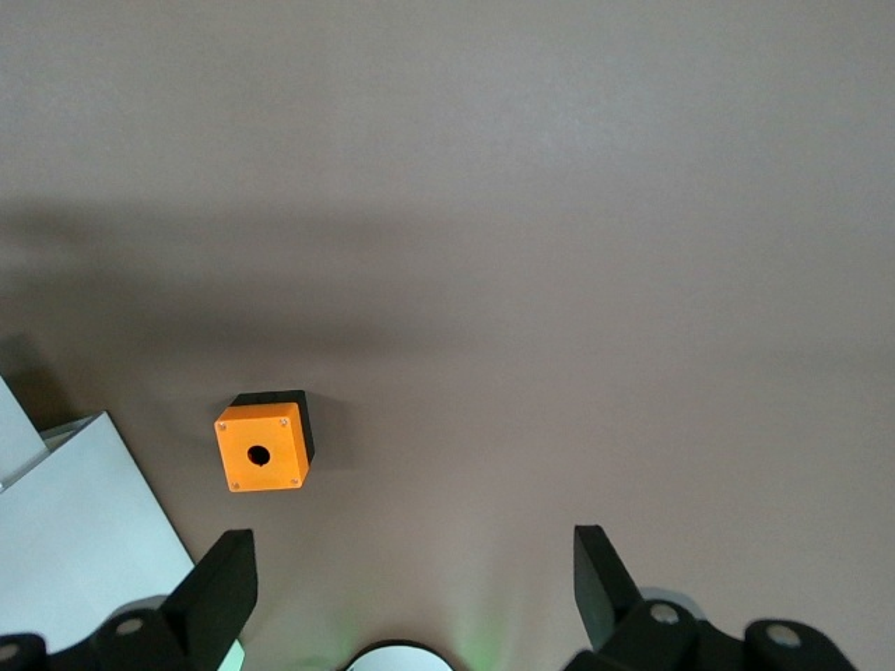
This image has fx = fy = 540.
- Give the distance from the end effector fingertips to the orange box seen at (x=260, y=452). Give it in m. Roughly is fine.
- About 0.41 m
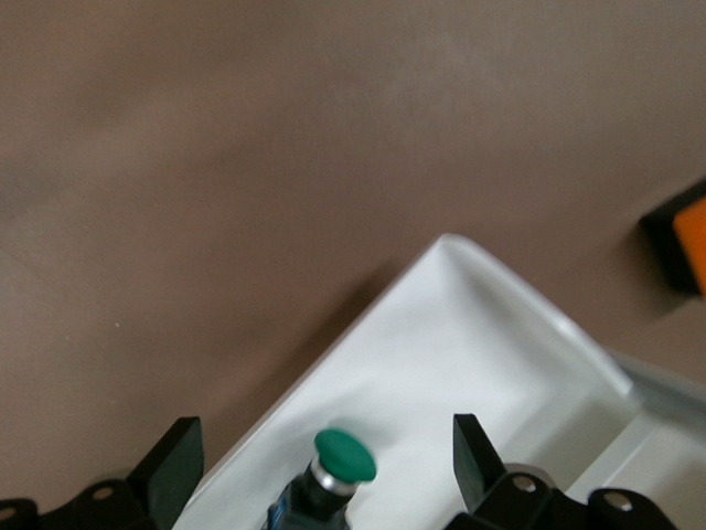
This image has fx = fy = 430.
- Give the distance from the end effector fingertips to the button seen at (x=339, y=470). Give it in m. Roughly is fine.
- About 0.07 m
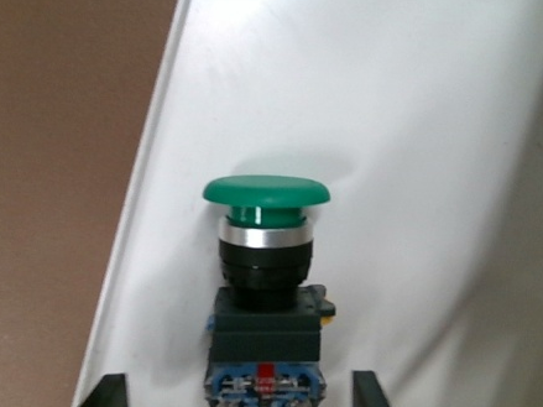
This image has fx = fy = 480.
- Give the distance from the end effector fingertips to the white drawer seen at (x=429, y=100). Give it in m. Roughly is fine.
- About 0.16 m
